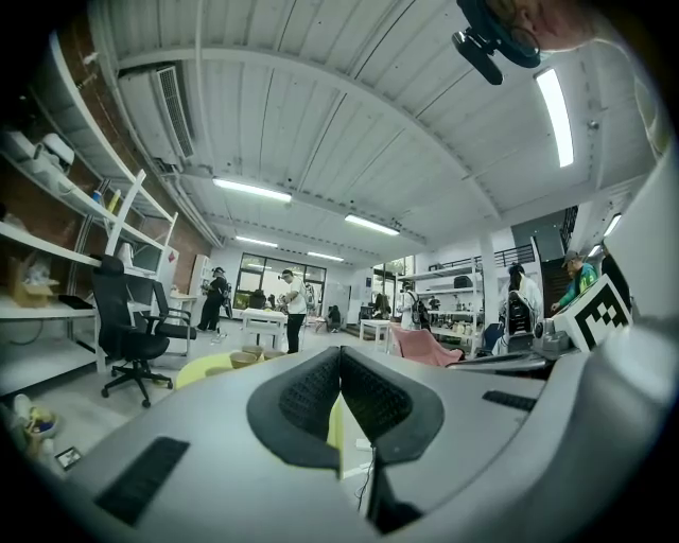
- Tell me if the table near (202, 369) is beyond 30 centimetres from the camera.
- Yes.
